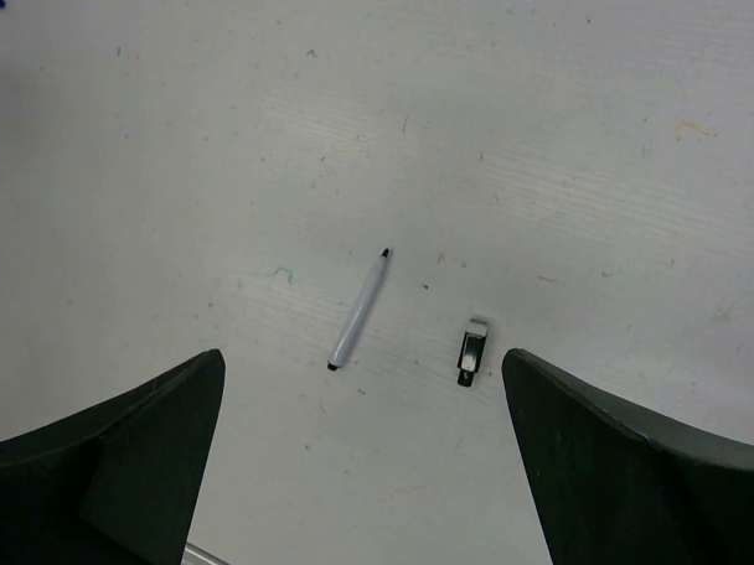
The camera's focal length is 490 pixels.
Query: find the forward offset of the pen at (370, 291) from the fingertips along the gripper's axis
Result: Ignoring sideways offset, the pen at (370, 291) is ahead of the fingertips along the approach axis by 111 mm.
